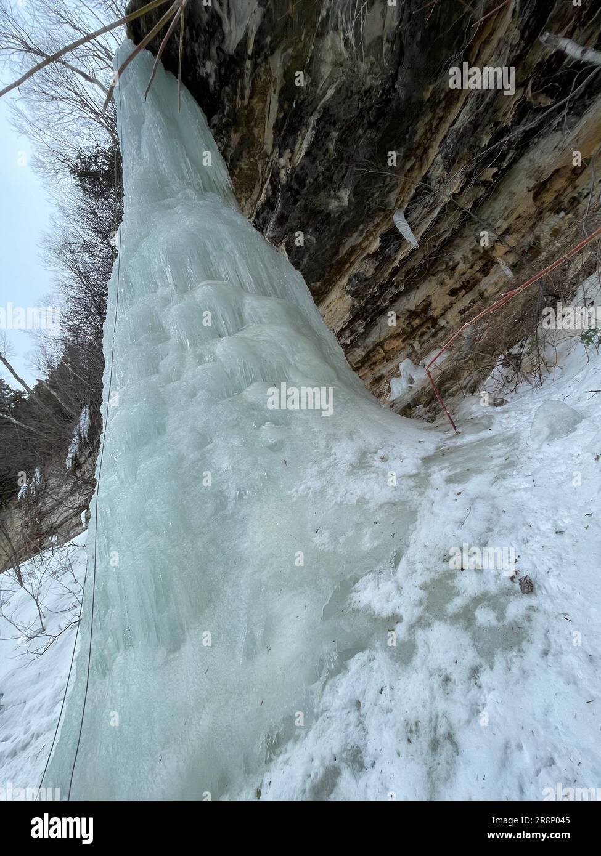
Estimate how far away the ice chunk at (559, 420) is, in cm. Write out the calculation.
Edges: (532, 419), (582, 419)
Physical span ~ 22.0 cm
Span in the image = 582 - 532 = 50 px
Focal length ~ 390 px
Distance from the camera = focal length * physical span / span in the image = 390 * 22.0 / 50 = 171.6 cm
